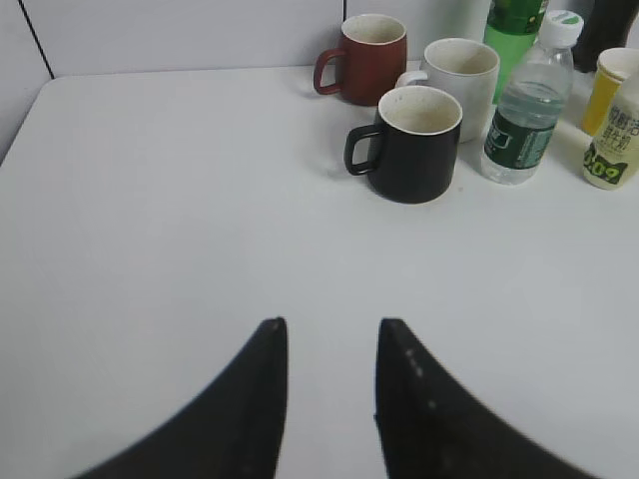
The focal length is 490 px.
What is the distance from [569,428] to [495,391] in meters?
0.052

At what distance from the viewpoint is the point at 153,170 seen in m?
0.534

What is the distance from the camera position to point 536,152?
49.4 centimetres

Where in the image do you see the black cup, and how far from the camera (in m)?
(411, 145), 0.451 m

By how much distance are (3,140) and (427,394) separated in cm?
66.3

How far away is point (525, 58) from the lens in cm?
45.8

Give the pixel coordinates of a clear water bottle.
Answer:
(528, 105)

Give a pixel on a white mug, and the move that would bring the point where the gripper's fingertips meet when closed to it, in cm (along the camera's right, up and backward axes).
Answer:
[459, 81], offset (14.4, 18.4, -39.8)

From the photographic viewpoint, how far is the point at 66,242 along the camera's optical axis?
46.1 cm

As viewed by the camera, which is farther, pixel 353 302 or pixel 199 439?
pixel 353 302

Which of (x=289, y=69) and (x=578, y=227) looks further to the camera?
(x=289, y=69)

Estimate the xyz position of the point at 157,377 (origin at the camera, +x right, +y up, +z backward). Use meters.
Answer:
(-0.121, -0.116, -0.370)

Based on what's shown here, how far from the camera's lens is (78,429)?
1.127ft

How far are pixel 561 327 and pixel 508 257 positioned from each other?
7.7cm

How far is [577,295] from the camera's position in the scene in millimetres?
424

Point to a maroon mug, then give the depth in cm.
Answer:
(364, 55), 57.3 cm

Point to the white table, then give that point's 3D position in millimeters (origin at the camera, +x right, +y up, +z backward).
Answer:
(151, 221), at (-164, 2, -481)

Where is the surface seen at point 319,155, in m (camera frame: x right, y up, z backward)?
(0.001, 0.077, -0.555)

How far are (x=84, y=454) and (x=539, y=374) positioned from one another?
0.329 m

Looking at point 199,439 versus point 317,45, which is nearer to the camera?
point 199,439

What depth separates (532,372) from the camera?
37.5 cm

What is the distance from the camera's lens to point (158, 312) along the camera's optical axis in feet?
1.342
